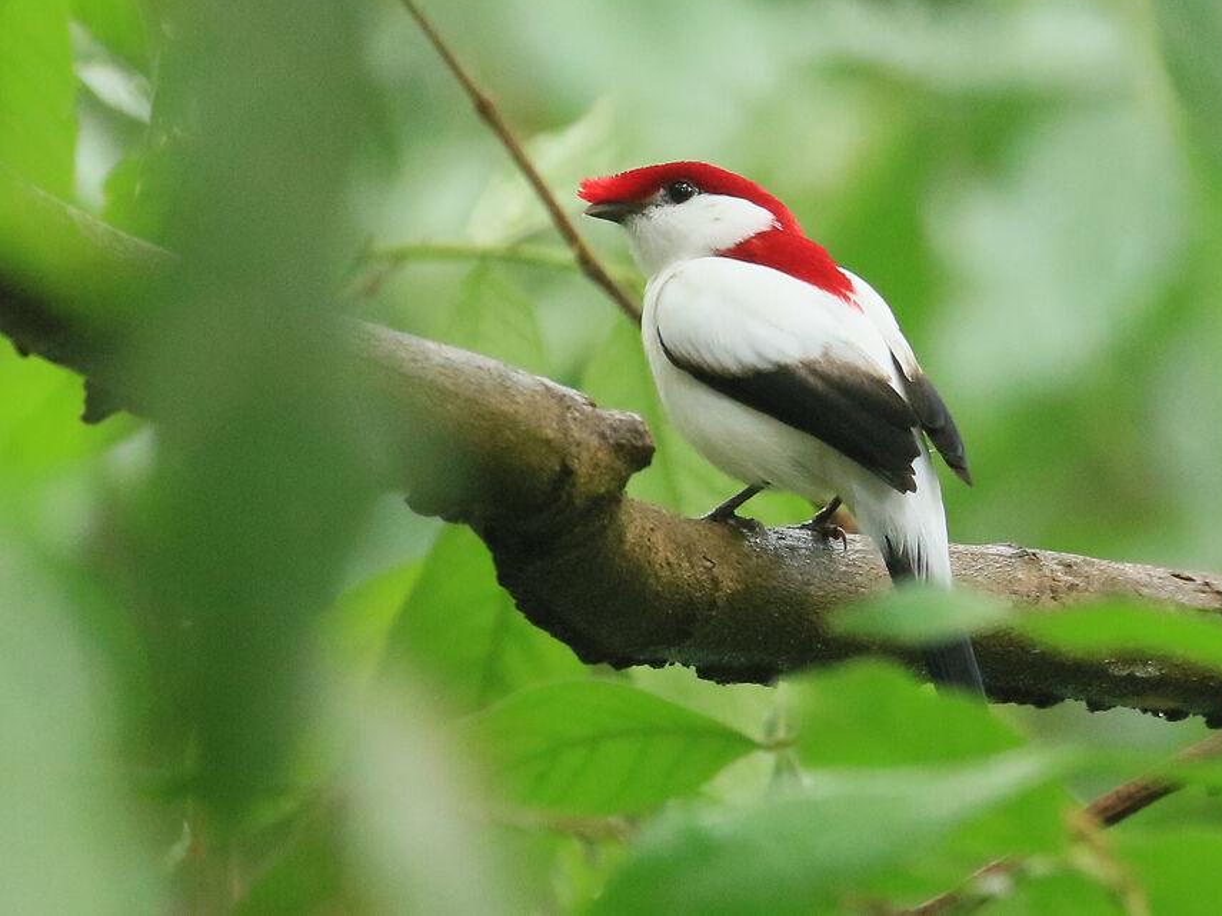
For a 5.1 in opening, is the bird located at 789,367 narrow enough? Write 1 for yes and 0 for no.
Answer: 1
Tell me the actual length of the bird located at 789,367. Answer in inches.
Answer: 5.9 in
